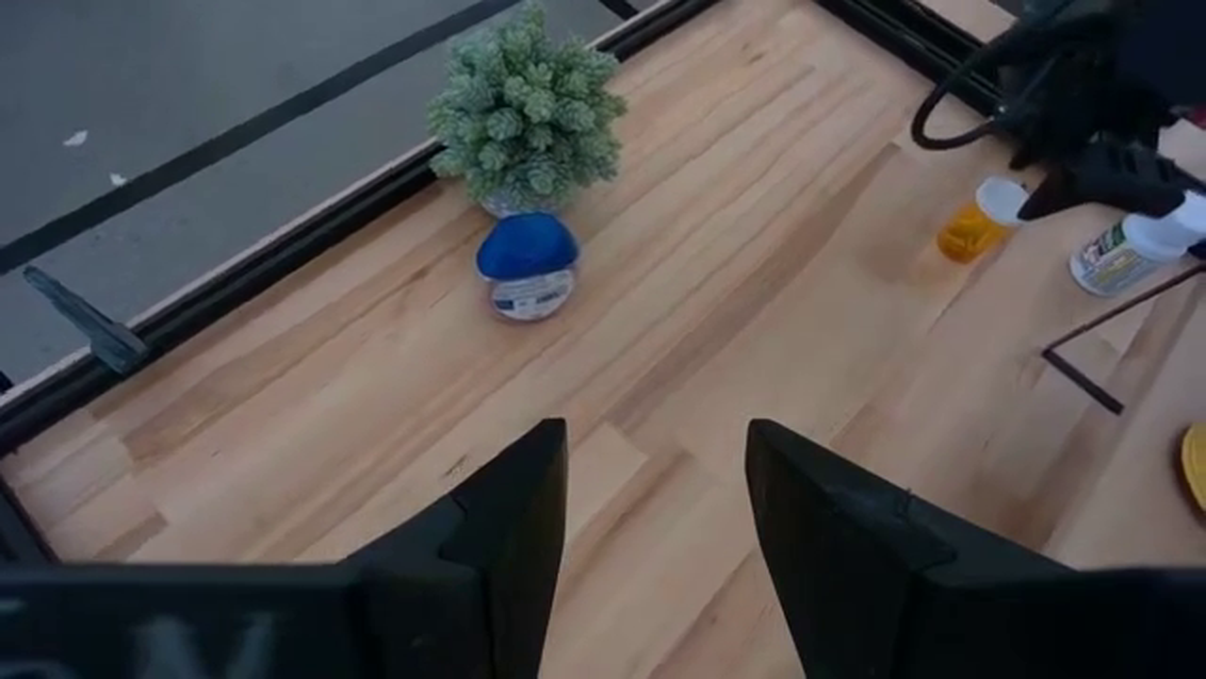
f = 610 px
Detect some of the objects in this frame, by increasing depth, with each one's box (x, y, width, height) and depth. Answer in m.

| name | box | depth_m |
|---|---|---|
| blue dental floss container | [477, 213, 102, 108] | 0.406 |
| green potted plant | [430, 4, 196, 213] | 0.415 |

